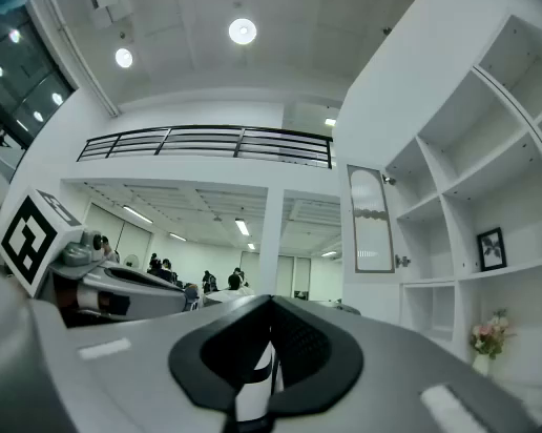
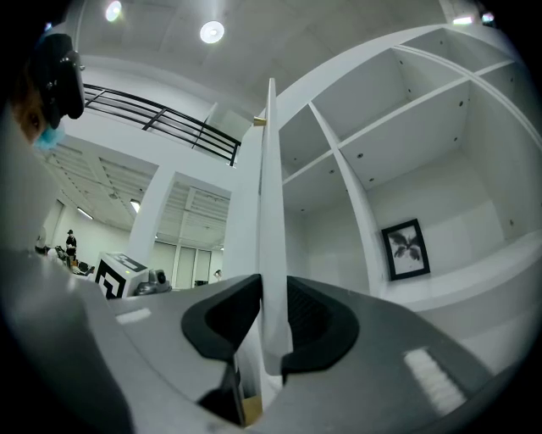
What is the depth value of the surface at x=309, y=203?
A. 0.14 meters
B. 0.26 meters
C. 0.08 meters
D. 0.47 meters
D.
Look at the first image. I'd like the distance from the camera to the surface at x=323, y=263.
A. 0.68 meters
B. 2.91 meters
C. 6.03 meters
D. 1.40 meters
C.
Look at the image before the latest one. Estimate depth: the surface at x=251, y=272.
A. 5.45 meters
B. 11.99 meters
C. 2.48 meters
A.
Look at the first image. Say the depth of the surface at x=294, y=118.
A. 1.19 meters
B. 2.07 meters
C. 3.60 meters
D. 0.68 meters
C.
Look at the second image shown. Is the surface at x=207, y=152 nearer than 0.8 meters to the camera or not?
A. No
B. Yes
A.
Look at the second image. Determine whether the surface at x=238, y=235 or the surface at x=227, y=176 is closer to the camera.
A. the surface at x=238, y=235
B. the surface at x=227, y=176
A.
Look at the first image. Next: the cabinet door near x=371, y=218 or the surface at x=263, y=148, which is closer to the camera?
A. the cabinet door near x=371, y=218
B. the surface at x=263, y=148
A.
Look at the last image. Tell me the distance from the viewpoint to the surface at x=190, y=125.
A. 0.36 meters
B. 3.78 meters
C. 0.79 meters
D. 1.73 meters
D.
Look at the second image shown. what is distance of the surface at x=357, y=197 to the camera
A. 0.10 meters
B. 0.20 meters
B.
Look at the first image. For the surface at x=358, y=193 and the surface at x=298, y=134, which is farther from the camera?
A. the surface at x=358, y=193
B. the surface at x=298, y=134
B.
